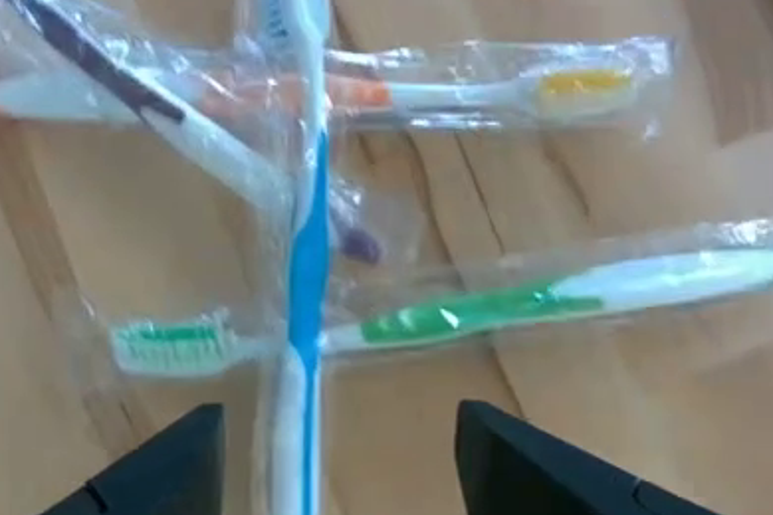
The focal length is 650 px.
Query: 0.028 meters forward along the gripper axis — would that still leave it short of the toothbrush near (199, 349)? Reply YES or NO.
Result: YES
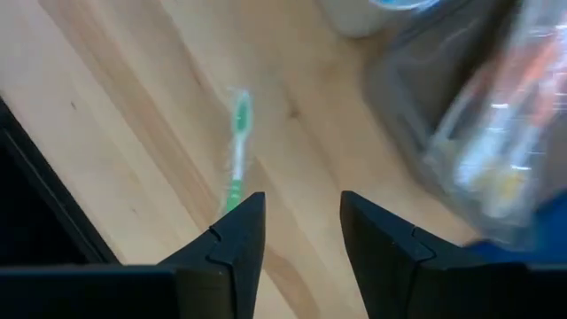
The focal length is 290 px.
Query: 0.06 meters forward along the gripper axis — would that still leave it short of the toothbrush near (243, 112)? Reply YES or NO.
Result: YES
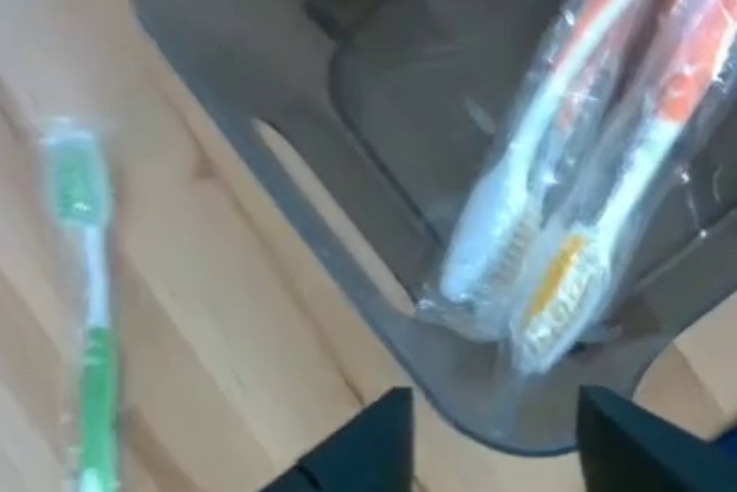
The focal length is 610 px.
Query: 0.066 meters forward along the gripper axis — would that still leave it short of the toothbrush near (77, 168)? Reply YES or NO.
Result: YES
